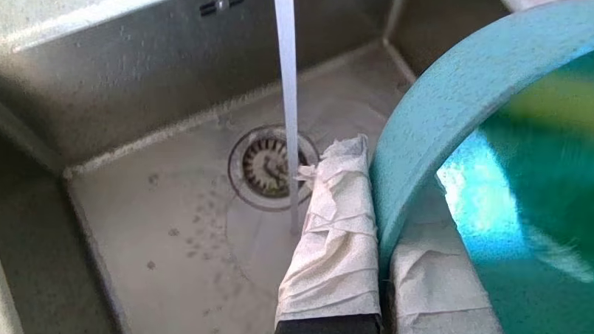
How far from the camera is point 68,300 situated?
0.438m

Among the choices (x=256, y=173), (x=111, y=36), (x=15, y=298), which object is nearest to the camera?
(x=15, y=298)

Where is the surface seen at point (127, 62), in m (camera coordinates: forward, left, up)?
(0.502, 0.173, 0.107)

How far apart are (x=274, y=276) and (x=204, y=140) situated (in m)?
0.200

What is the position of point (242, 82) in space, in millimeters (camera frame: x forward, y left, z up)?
(624, 69, 108)

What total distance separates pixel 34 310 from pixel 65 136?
0.243 metres

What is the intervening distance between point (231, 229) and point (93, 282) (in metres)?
0.160

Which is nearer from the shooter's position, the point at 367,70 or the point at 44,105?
the point at 44,105

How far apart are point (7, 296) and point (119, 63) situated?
25.5cm

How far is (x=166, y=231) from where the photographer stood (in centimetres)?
57.9

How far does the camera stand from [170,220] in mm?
585

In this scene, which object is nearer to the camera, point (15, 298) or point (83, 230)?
point (15, 298)

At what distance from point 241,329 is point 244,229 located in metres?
0.117

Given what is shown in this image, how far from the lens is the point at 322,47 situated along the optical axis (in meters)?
0.646

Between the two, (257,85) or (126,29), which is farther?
(257,85)

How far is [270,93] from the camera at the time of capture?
65.9cm

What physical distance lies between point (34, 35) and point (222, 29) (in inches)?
7.16

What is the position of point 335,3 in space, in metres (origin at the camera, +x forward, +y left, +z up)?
(0.585, -0.047, 0.199)

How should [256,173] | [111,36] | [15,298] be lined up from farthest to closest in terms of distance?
[256,173] > [111,36] > [15,298]

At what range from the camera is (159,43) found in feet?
1.644

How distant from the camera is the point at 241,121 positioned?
0.643 metres

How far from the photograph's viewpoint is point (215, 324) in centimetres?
53.6

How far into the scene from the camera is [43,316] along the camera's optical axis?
37.1cm
